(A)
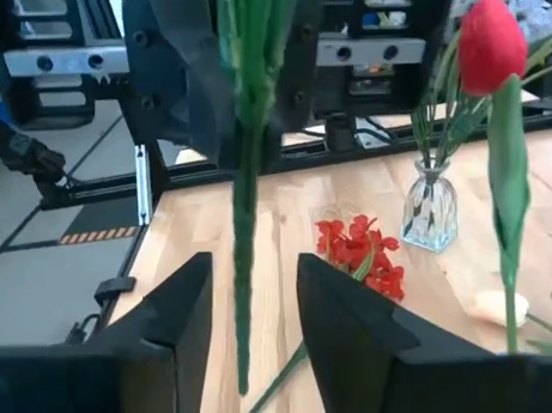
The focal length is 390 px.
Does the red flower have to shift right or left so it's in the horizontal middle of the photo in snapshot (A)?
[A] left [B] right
A
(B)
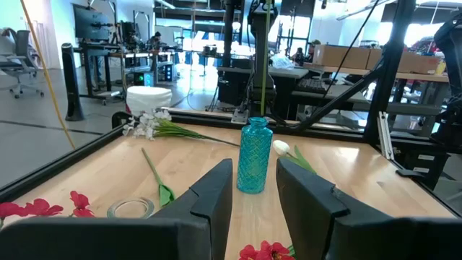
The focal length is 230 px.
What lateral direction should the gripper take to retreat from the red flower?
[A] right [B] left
A
